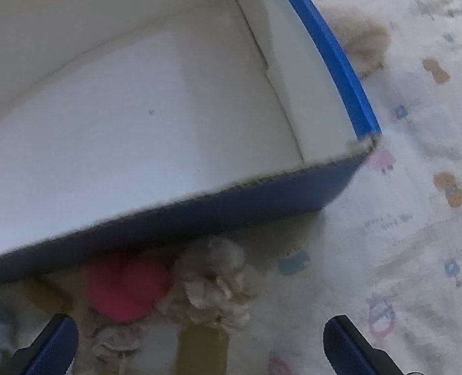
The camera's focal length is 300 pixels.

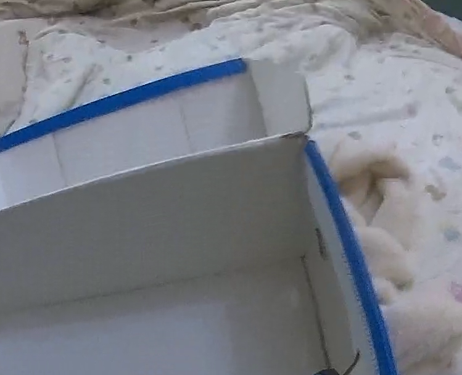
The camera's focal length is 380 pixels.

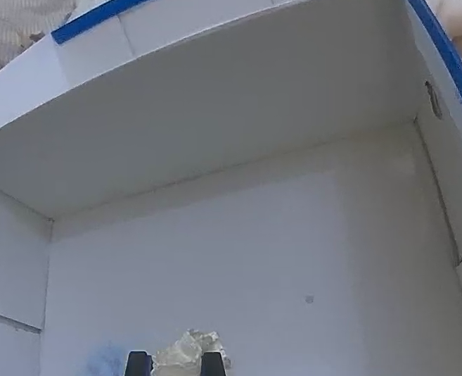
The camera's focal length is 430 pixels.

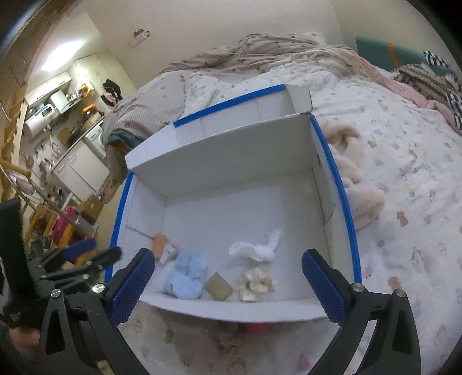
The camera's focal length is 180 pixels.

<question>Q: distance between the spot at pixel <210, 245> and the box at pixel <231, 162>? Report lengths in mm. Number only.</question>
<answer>150</answer>
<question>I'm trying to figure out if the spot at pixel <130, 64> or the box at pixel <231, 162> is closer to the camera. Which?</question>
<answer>box at pixel <231, 162></answer>
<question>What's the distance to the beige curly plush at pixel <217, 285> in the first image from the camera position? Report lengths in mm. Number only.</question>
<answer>143</answer>
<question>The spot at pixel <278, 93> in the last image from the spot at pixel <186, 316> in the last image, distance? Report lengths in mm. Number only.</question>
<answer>527</answer>
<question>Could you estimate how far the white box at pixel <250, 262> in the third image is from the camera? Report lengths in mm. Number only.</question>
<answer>288</answer>
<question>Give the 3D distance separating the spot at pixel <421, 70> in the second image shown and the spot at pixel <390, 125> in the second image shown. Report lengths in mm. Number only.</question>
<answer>278</answer>
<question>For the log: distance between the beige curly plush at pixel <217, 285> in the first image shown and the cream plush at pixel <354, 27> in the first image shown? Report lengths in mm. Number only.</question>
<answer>202</answer>
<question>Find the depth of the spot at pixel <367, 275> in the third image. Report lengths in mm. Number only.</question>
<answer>253</answer>
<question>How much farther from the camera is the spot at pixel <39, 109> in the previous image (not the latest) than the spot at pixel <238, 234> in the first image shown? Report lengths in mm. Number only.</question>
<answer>70</answer>
